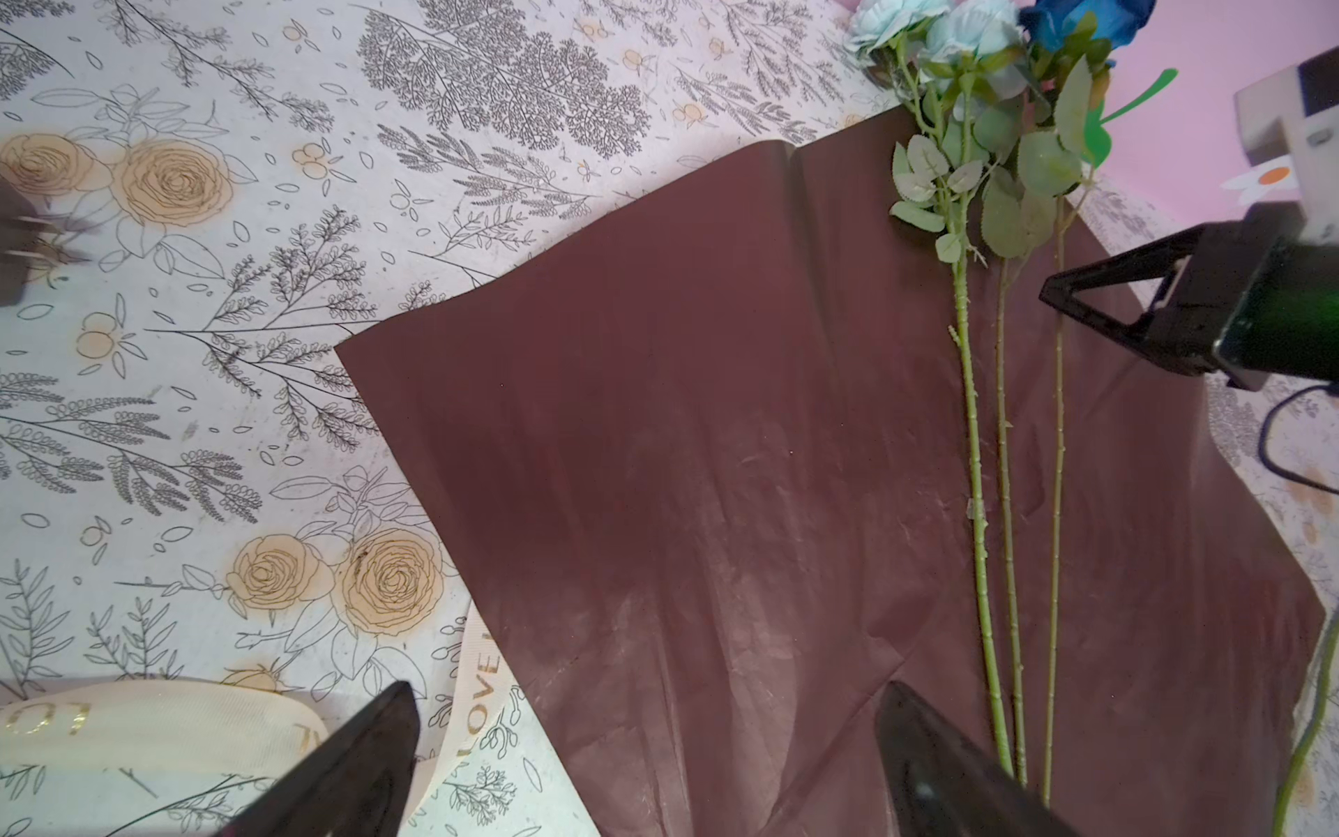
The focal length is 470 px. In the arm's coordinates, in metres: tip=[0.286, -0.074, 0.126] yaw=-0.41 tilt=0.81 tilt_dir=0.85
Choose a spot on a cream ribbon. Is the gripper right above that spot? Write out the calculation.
Cream ribbon: pixel (482, 681)
Spot straight below the gripper: (561, 646)
Error right in the picture: about -0.031 m
Error up in the picture: about -0.011 m
Picture right, in the arm's axes = (cos(yaw), sin(yaw)) = (cos(-0.41), sin(-0.41)) = (0.917, -0.399)
Picture up, in the arm's axes = (-sin(yaw), cos(yaw)) = (0.399, 0.917)
Move = error right * picture right + error up * picture up = -0.031 * (0.917, -0.399) + (-0.011) * (0.399, 0.917) = (-0.033, 0.002) m
New position = tip + move = (0.286, -0.074) + (-0.033, 0.002) = (0.253, -0.072) m
Distance to move = sqrt((-0.033)^2 + 0.002^2) = 0.033 m
Lined up (within 0.02 m)? 0.033 >= 0.02, so no
